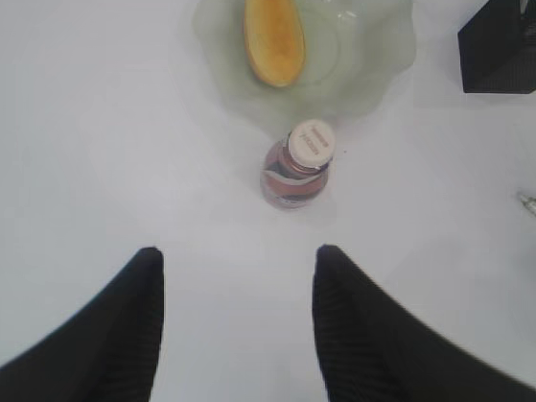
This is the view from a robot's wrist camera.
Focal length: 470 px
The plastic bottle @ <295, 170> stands 6.5in high.
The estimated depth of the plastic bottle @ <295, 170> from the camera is 13.8in.
